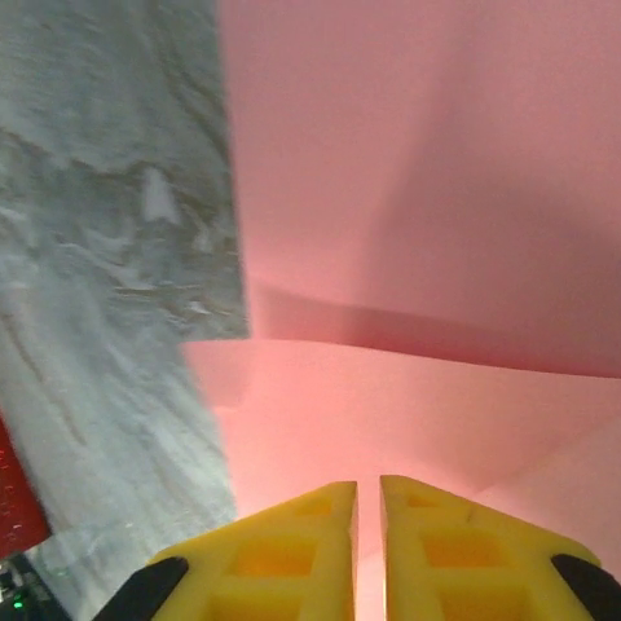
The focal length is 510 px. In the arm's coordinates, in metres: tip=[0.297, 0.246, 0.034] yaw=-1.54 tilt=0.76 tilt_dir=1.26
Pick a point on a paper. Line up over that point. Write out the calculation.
Paper: at (556, 449)
Spot straight below the gripper: (432, 460)
Error right in the image ≈ 0.026 m
Error up in the image ≈ 0.010 m
Image right, in the arm's axes = (cos(yaw), sin(yaw)) = (cos(-1.54), sin(-1.54)) = (0.031, -1.000)
Image up, in the arm's axes = (-sin(yaw), cos(yaw)) = (1.000, 0.031)
Move = error right * image right + error up * image up = 0.026 * (0.031, -1.000) + 0.010 * (1.000, 0.031) = (0.011, -0.026) m
Target = tip + move = (0.297, 0.246) + (0.011, -0.026) = (0.308, 0.220) m
Length of the move = sqrt(0.011^2 + (-0.026)^2) = 0.028 m
Lined up before moving (within 0.02 m)? 0.028 >= 0.02, so no
